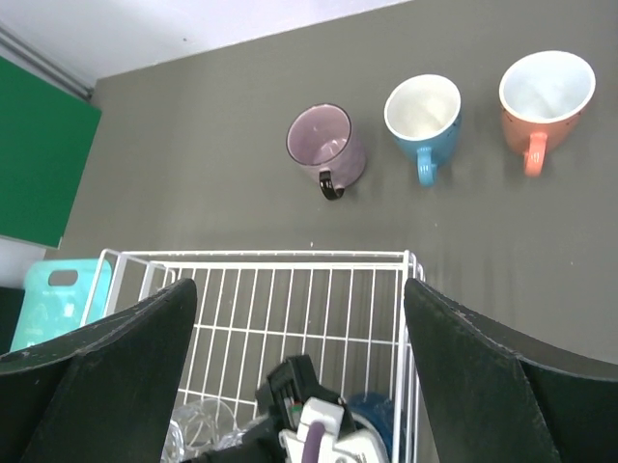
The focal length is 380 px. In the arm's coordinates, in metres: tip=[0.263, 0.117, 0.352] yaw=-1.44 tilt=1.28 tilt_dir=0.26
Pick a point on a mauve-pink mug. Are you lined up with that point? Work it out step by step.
Mauve-pink mug: at (326, 146)
Going straight down, the gripper lands at: (415, 351)
Error right in the image ≈ -0.097 m
Error up in the image ≈ 0.296 m
Image right, in the arm's axes = (cos(yaw), sin(yaw)) = (cos(-1.44), sin(-1.44)) = (0.130, -0.991)
Image up, in the arm's axes = (-sin(yaw), cos(yaw)) = (0.991, 0.130)
Move = error right × image right + error up × image up = -0.097 × (0.130, -0.991) + 0.296 × (0.991, 0.130) = (0.281, 0.135) m
New position = tip + move = (0.263, 0.117) + (0.281, 0.135) = (0.544, 0.252) m
Length of the move = √(0.281² + 0.135²) = 0.312 m
Lined up (within 0.02 m)? 0.312 ≥ 0.02, so no
